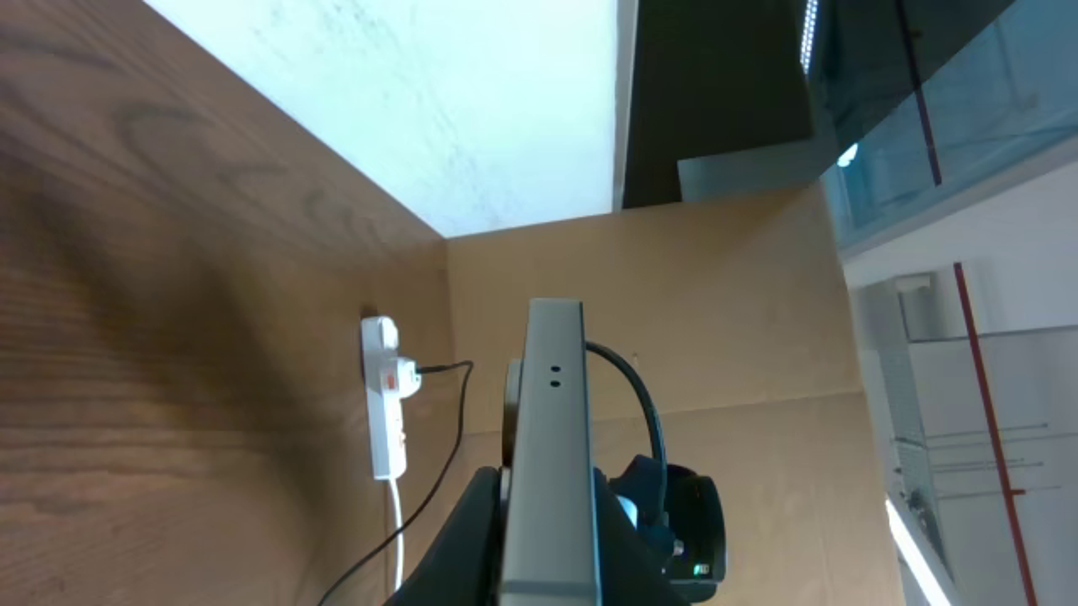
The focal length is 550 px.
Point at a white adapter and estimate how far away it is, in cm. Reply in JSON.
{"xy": [391, 372], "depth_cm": 67.5}
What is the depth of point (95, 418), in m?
0.322
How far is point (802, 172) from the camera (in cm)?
106.1
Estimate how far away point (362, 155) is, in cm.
71.7
